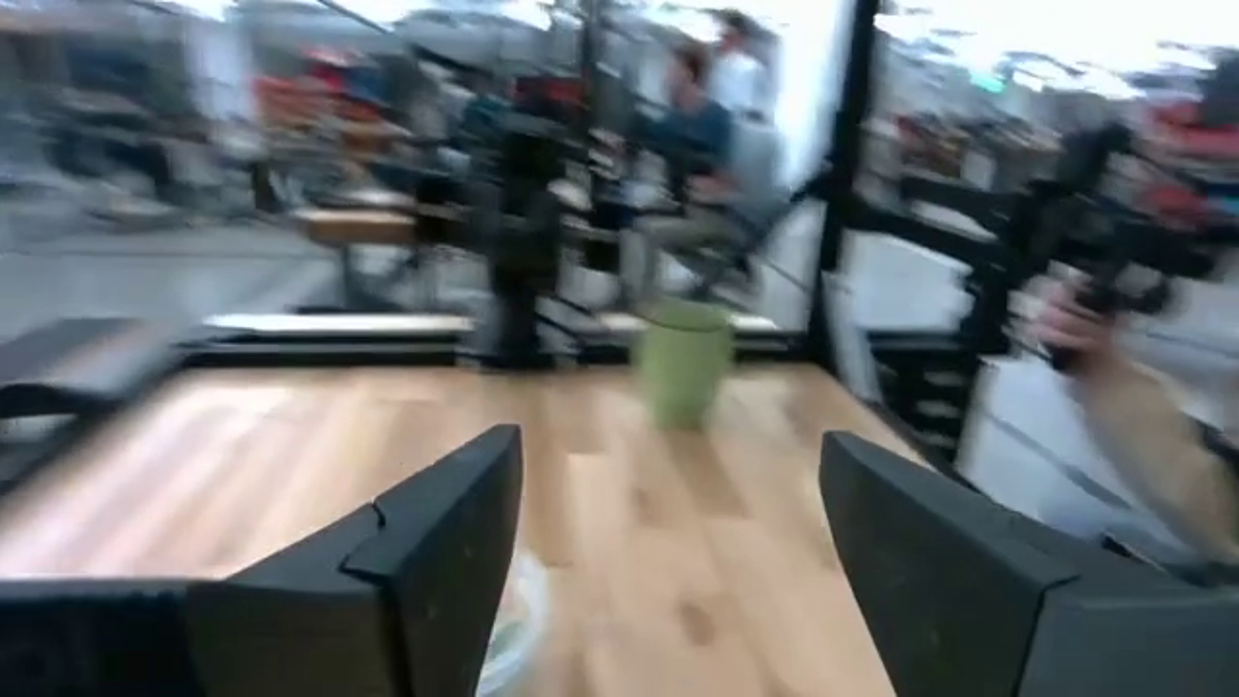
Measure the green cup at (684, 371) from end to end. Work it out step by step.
Physical span ≈ 12.2 cm
Edges: (684, 301), (684, 426)
Apparent span = 426 - 301 = 125 px
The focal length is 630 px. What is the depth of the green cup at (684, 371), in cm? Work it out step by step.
Depth = focal length · physical span / apparent span = 630 · 12.2 / 125 = 61.5 cm
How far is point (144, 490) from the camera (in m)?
0.47
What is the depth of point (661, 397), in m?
0.60
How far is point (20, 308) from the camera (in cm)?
279.0
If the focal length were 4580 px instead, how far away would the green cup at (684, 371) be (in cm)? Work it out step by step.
Depth = focal length · physical span / apparent span = 4580 · 12.2 / 125 = 447.0 cm
